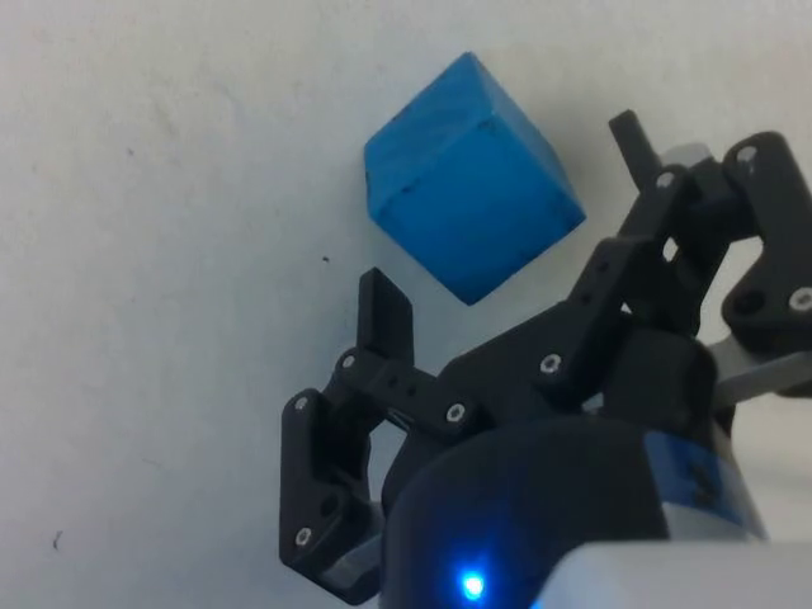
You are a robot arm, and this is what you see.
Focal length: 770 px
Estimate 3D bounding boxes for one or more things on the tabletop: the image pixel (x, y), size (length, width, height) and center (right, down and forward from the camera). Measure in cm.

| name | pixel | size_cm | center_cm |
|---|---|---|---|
| blue cube | [461, 179] | [5.1, 5.1, 4.9] | [2.1, -4.3, 25.5] |

